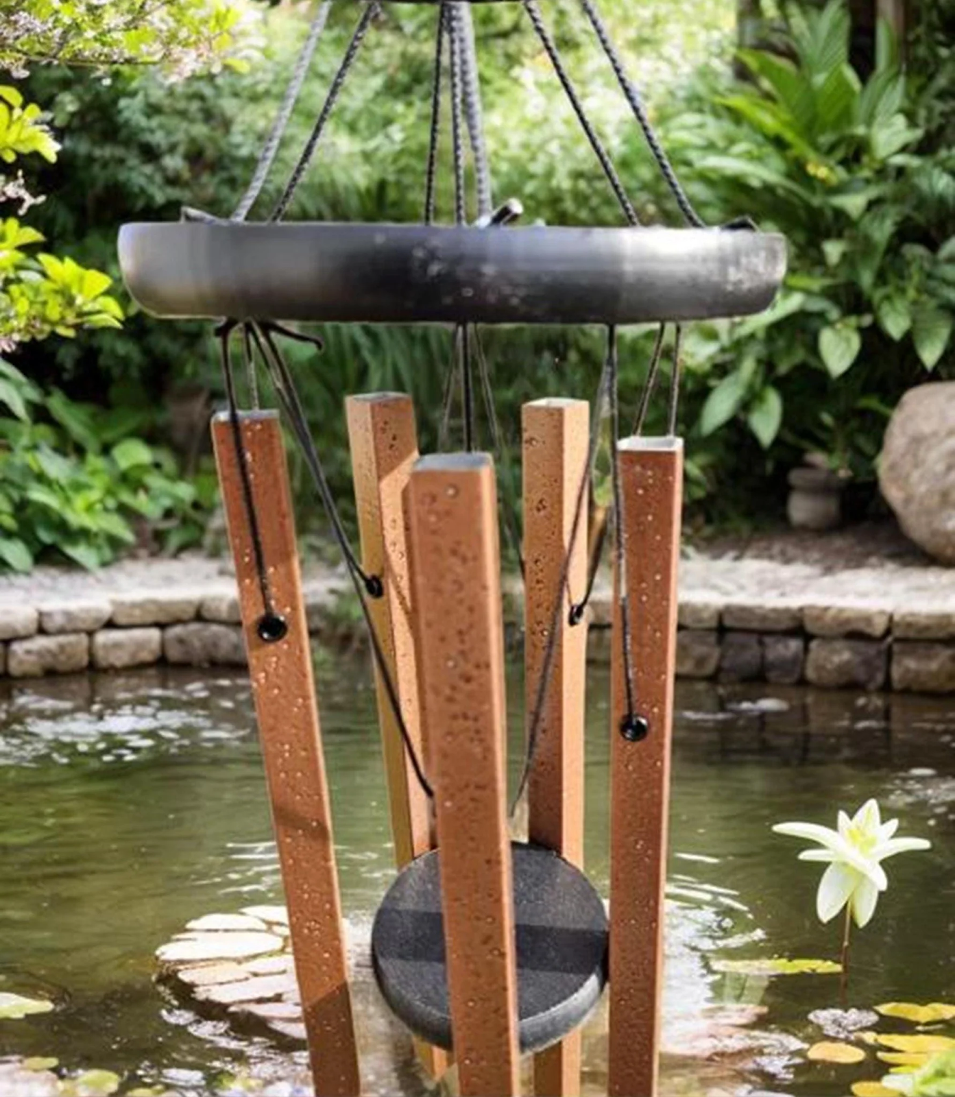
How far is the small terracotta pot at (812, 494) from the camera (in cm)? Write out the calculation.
Edges: (815, 466), (815, 531)
Physical size: about 27.2 cm
Size in the image = 531 - 466 = 65 px
Focal length: about 2070 px
Distance = focal length * physical size / size in the image = 2070 * 27.2 / 65 = 866.2 cm
